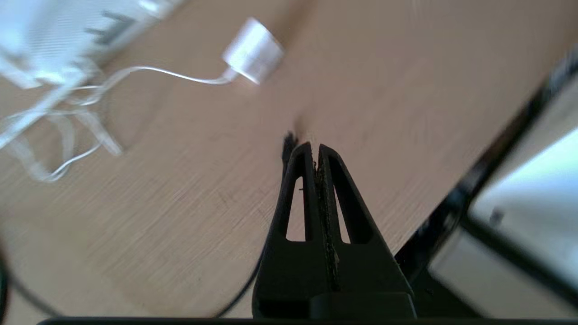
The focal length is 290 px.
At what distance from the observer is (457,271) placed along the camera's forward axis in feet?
1.03

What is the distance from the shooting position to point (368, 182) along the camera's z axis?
12.69 inches

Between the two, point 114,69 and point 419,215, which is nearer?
point 419,215

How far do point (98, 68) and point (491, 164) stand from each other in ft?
1.66

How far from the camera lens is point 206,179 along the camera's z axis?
35.0 cm

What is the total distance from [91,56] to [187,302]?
0.34 metres

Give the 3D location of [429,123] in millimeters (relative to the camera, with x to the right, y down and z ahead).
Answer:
(158, -48, 331)

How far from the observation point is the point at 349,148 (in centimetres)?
33.5

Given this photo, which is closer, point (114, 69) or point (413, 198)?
point (413, 198)

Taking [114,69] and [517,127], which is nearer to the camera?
[517,127]

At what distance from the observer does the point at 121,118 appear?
384 millimetres

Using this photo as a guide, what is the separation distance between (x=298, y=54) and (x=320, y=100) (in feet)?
0.23

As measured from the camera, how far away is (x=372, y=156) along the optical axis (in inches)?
12.96

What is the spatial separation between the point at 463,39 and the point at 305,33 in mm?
194

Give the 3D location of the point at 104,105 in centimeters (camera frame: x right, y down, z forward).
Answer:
(-24.5, -8.0, 39.1)

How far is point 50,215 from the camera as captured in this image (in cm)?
36.5

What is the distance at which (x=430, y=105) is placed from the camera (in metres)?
0.34

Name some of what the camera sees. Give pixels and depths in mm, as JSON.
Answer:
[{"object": "adapter", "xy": [252, 50], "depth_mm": 324}]
